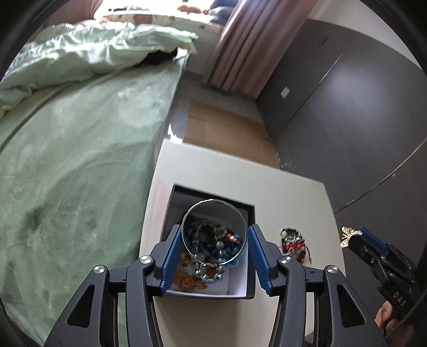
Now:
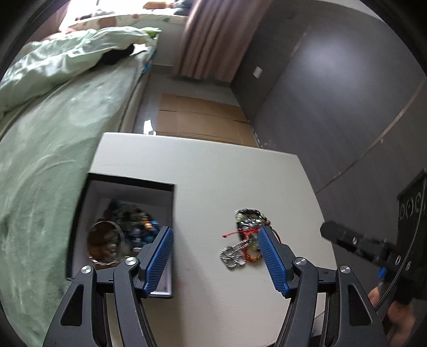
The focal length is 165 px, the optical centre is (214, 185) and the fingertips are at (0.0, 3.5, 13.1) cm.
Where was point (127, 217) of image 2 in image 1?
[205, 230]
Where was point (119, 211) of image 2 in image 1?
[197, 223]
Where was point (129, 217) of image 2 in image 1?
[211, 231]
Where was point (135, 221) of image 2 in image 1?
[216, 234]
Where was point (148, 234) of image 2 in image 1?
[234, 246]
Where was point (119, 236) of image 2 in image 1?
[198, 248]
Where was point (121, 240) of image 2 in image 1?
[199, 251]
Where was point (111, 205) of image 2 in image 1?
[189, 218]
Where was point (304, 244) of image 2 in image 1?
[326, 259]
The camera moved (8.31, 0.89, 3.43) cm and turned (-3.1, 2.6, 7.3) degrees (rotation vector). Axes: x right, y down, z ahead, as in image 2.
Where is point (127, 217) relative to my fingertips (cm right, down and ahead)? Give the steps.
Same point in image 1: (205, 230)
Lens distortion: too large to triangulate
Estimated depth ≈ 15.7 cm
Right of the camera ≈ -9.4 cm
Down from the camera ≈ 3.5 cm
From the fingertips = (right, down, depth) - fingertips = (-9.4, 3.5, 15.7) - (0.0, 3.5, 13.1) = (-9.4, 0.0, 2.6) cm
Between the fingers? no
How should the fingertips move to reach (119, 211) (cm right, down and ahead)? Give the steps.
Same point in image 1: (197, 223)
Lens distortion: too large to triangulate
Estimated depth ≈ 15.8 cm
Right of the camera ≈ -10.5 cm
Down from the camera ≈ 2.8 cm
From the fingertips = (right, down, depth) - fingertips = (-10.5, 2.8, 15.8) - (0.0, 3.5, 13.1) = (-10.5, -0.7, 2.7) cm
Between the fingers? no
